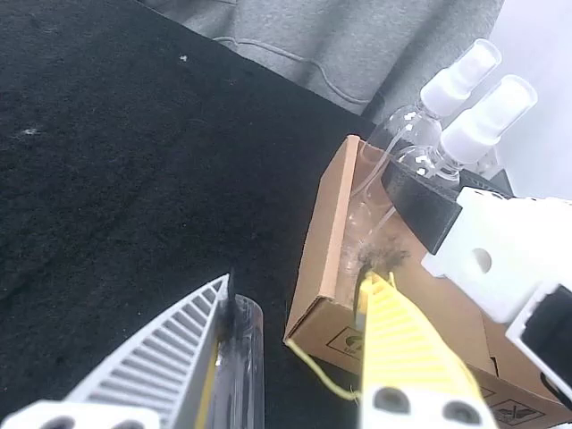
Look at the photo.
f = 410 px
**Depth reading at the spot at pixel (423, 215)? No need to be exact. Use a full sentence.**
The spot at pixel (423, 215) sits 17cm from the camera.

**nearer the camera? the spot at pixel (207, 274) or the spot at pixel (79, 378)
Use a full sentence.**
Between the spot at pixel (207, 274) and the spot at pixel (79, 378), the lens is nearest to the spot at pixel (79, 378).

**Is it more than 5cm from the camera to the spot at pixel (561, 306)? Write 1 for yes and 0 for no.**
1

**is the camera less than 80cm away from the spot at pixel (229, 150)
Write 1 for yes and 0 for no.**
1

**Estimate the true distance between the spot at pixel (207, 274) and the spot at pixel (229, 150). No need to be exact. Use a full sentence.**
The spot at pixel (207, 274) and the spot at pixel (229, 150) are 11cm apart.

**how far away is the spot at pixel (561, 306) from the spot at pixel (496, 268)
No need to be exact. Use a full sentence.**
The real-world distance between the spot at pixel (496, 268) and the spot at pixel (561, 306) is approximately 2cm.

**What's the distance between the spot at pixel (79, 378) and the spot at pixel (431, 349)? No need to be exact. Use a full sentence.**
As the crow flies, the spot at pixel (79, 378) to the spot at pixel (431, 349) is 15cm.

